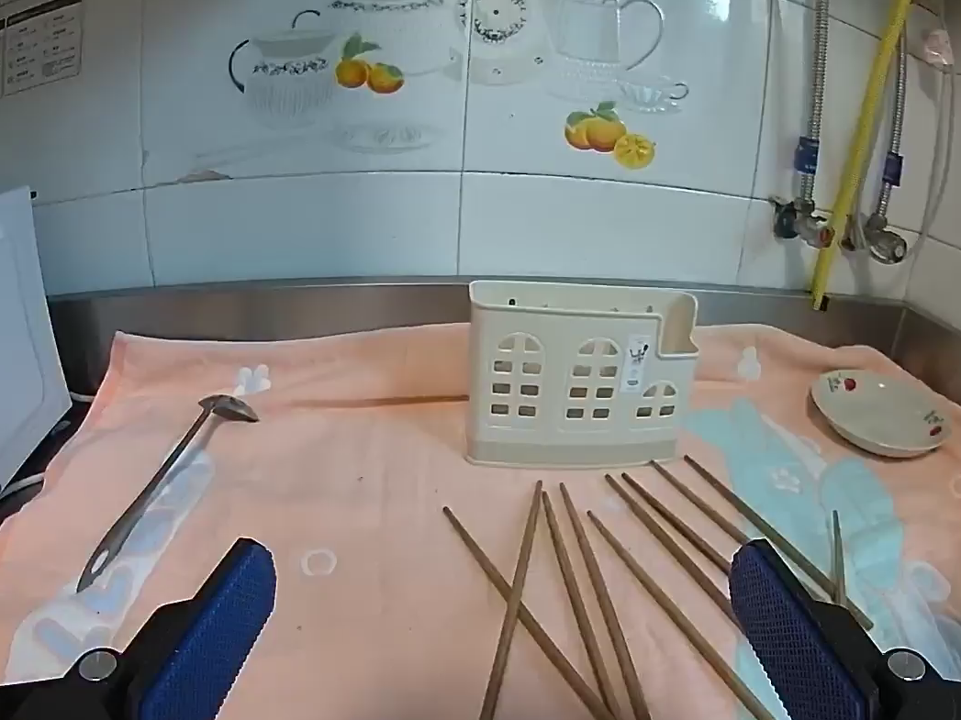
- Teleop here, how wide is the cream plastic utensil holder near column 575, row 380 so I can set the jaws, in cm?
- 18.8 centimetres
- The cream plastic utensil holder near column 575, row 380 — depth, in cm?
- 44.4 centimetres
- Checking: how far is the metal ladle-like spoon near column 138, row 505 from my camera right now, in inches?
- 14.2 inches
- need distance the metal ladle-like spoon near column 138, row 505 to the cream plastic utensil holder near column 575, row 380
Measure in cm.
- 35.8 centimetres
